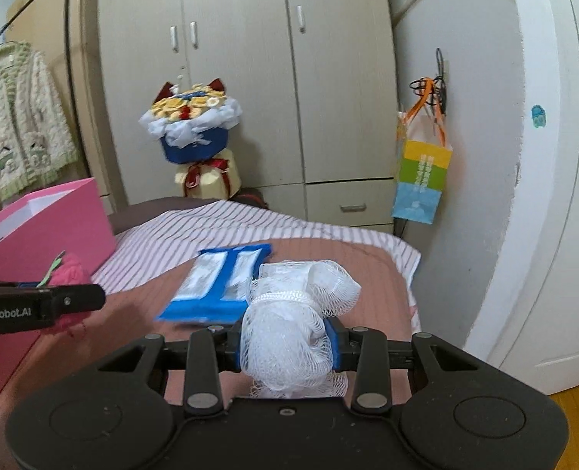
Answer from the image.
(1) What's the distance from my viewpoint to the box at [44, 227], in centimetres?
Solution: ~22.8cm.
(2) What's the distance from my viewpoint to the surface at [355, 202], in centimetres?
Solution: ~107.3cm.
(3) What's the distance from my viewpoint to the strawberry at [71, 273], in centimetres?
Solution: ~16.5cm.
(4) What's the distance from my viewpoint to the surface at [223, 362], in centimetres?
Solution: ~9.3cm.
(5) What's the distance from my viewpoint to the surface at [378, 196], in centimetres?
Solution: ~106.5cm.
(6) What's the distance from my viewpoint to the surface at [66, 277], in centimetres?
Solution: ~16.0cm.
